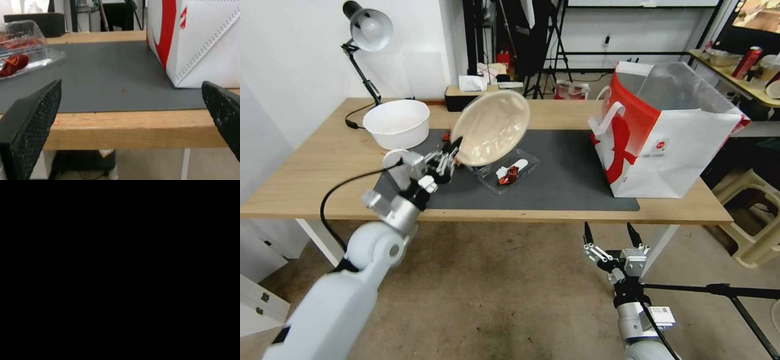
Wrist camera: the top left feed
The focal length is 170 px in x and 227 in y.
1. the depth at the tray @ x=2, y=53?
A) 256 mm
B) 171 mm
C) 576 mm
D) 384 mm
D)
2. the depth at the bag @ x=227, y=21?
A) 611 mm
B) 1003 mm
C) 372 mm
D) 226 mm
D)
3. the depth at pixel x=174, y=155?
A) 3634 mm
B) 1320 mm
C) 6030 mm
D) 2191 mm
B)
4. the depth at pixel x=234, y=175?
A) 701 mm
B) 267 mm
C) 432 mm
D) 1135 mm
D)
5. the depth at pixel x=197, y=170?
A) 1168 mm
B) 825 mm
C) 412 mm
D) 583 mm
A)
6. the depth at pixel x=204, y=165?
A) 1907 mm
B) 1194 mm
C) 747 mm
B)
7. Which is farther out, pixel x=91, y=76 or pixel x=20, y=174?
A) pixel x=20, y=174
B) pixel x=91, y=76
B)
